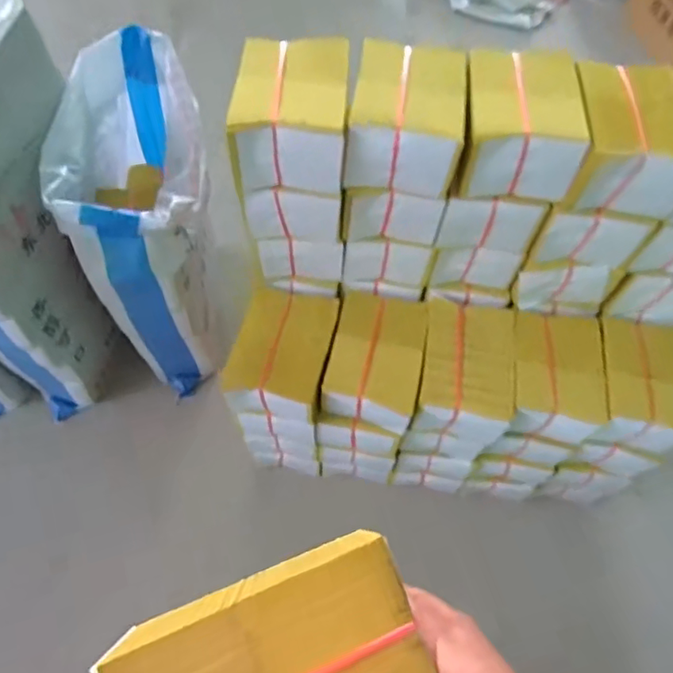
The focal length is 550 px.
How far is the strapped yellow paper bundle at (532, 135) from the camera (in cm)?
85.4
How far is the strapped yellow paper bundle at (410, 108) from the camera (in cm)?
84.1
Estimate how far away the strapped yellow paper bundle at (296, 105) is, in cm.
82.7
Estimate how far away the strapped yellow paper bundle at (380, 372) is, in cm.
100.8
